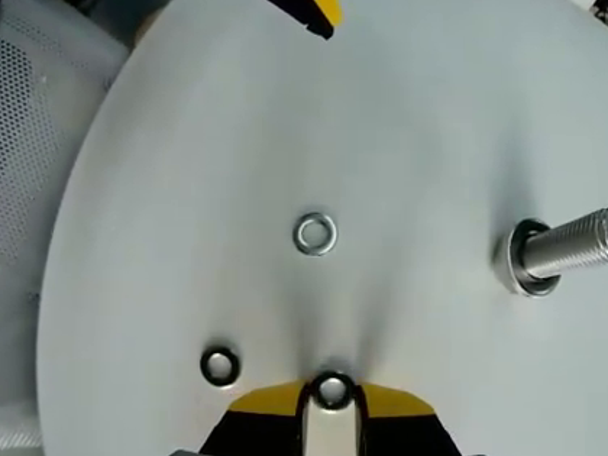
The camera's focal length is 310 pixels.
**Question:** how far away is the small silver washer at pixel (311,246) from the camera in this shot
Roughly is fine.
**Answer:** 13 cm

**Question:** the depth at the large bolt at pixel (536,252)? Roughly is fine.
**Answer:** 10 cm

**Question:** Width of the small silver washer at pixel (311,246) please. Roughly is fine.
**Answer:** 2 cm

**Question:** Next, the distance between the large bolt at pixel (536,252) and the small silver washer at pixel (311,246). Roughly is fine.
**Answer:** 10 cm

